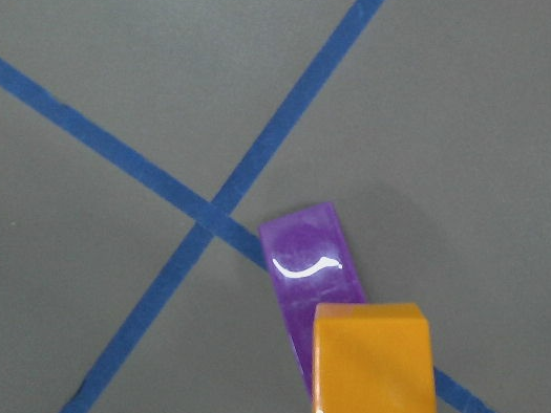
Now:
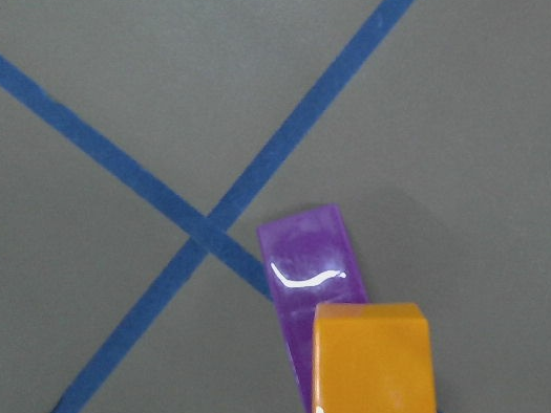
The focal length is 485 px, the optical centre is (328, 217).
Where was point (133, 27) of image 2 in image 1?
[131, 30]
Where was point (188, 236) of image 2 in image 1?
[194, 221]
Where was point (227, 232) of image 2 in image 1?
[230, 215]
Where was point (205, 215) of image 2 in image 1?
[209, 201]
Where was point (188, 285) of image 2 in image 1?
[197, 267]
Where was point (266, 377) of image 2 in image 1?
[274, 349]
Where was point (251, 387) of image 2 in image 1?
[261, 359]
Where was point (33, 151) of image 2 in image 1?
[43, 151]
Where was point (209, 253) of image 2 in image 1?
[215, 236]
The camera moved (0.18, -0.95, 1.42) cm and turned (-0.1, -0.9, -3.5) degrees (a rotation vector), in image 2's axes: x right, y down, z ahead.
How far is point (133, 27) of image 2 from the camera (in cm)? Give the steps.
Match in image 1: (131, 30)
Lens distortion: small
With the camera's turn undone = (131, 30) rotated by (0.1, 0.9, 3.5) degrees = (151, 19)
Shift in x = 151 - 133 = 18 px
Pixels from centre = 151 - 328 = -177 px
Depth = (focal length * move right - pixels from centre * move ahead) / shift = (485 * 0.18 - (-177) * 1.42) / 18 = (87.3 - (-251.34)) / 18 = 338.64 / 18 = 18.8 cm
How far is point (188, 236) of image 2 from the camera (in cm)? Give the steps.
Match in image 1: (194, 221)
Lens distortion: small
With the camera's turn undone = (194, 221) rotated by (0.1, 0.9, 3.5) degrees = (202, 212)
Shift in y = 212 - 236 = -24 px
Pixels from centre = 212 - 217 = -5 px
Depth = (focal length * move down - pixels from centre * move ahead) / shift = (485 * (-0.95) - (-5) * 1.42) / (-24) = (-460.75 - (-7.1)) / (-24) = -453.65 / (-24) = 18.9 cm
